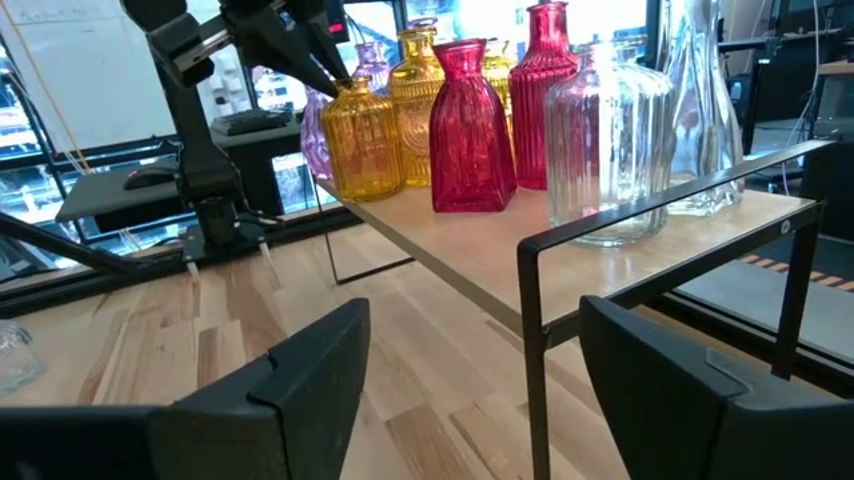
Is the gripper to the right or left of the ribbed yellow vase seen at (499, 62) in the image?
Left.

In the picture, does the red vase seen at (547, 66) sit to the left or to the right of the jaws of the gripper?
Right.

So if the arm pushes the gripper 60 cm forward, do the fingertips end up past the red vase seen at (547, 66) or not? (yes/no)
Yes.

gripper goes 50 cm forward, fingertips past the ribbed yellow vase seen at (499, 62)? (yes/no)
Yes.

Should the gripper go up or down in the frame to approach the red vase seen at (547, 66)?
Up.

